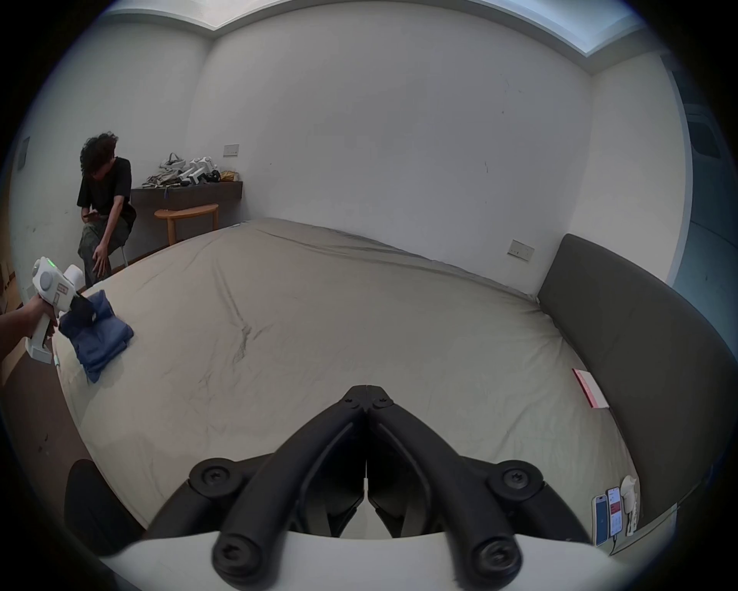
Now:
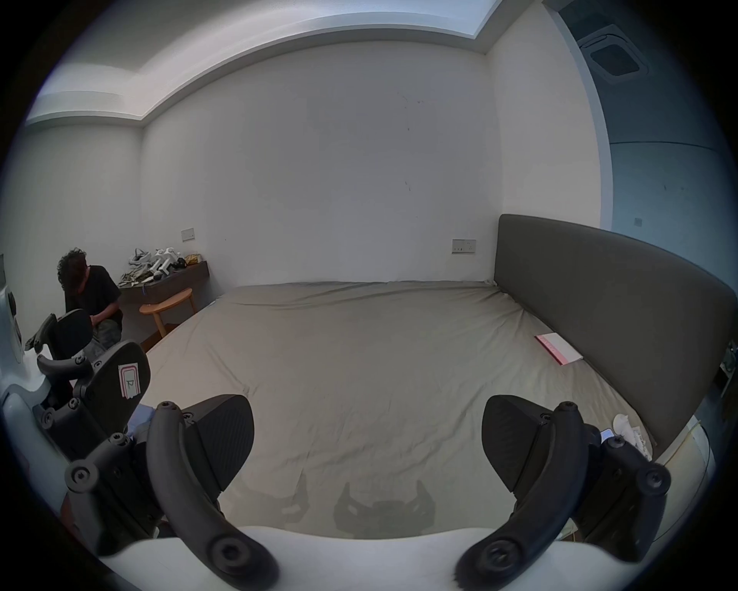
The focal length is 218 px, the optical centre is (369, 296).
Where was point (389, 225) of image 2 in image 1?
[453, 201]
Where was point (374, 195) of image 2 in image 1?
[448, 164]
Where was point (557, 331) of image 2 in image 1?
[590, 371]
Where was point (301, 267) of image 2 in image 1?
[344, 215]
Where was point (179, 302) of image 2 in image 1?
[200, 214]
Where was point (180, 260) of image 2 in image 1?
[215, 172]
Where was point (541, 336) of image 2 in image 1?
[578, 371]
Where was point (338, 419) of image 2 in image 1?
hidden
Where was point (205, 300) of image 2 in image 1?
[229, 221]
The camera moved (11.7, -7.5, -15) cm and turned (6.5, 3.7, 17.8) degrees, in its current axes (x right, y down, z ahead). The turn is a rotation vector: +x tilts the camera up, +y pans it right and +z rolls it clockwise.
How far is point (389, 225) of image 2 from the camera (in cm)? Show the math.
Match in image 1: (453, 201)
Lens distortion: too large to triangulate
Depth: about 137.0 cm
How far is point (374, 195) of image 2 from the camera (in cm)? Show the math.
Match in image 1: (448, 164)
Lens distortion: too large to triangulate
Depth: about 129.9 cm
